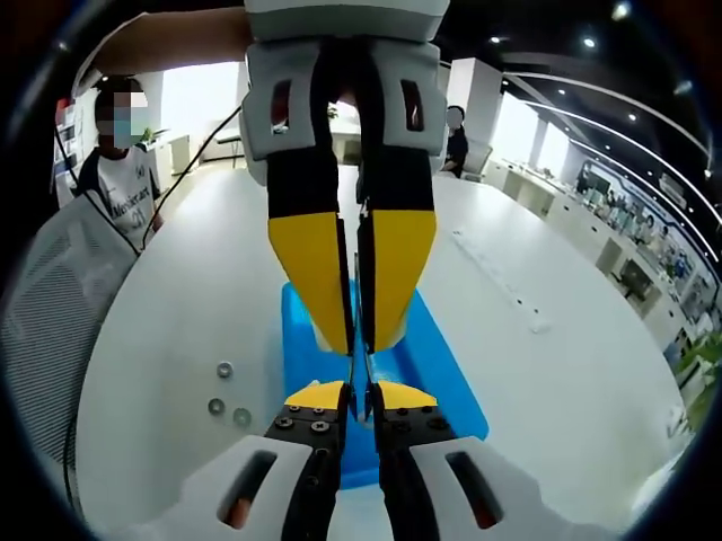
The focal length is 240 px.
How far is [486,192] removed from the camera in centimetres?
85.0

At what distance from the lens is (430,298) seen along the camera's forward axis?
0.293 m

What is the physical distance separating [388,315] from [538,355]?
0.914 feet

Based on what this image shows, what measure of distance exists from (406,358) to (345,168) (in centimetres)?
69.8

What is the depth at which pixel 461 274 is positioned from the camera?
13.56 inches

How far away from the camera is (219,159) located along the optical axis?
353.2cm

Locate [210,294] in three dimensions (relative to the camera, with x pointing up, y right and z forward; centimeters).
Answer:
(-2.3, -18.2, 24.2)

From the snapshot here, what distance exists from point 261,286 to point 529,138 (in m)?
5.541

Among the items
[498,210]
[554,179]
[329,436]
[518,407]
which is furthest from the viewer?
[554,179]

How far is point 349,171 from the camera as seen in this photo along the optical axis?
28.17 inches

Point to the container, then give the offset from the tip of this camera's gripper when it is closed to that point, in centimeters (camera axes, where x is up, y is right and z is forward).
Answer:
(446,389), offset (-2.5, 5.9, 3.3)

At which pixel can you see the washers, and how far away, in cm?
[223,367], 17.8 cm

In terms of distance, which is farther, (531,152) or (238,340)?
(531,152)

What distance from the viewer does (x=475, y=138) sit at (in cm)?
333.6

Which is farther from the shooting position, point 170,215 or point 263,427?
point 170,215

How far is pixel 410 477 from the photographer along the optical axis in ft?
0.149

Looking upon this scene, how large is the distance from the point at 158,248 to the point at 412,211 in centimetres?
42.4

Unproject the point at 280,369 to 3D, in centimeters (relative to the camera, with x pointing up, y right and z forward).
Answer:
(-8.3, -7.3, 19.0)

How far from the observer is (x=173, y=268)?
0.262 m
